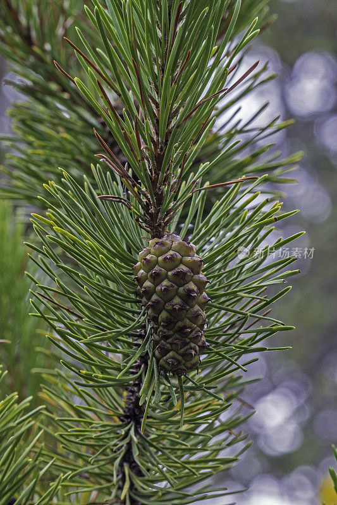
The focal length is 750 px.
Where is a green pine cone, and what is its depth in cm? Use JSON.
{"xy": [174, 302], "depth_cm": 25.3}
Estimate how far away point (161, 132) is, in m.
0.257
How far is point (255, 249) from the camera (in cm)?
27.6
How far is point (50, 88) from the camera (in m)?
0.355
